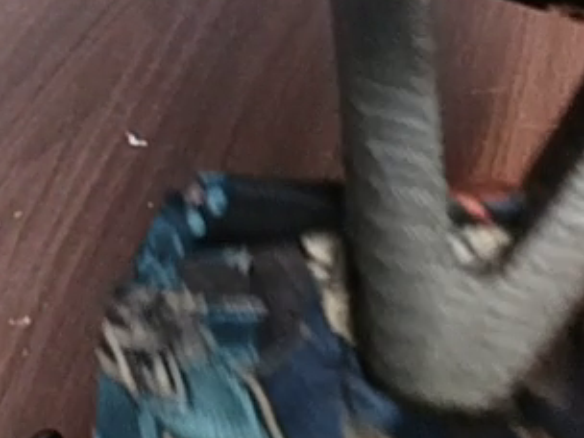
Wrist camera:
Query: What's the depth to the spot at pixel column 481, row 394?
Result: about 6.4 centimetres
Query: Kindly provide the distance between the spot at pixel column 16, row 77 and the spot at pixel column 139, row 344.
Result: about 17.8 centimetres
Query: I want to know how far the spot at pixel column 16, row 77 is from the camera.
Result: about 21.0 centimetres
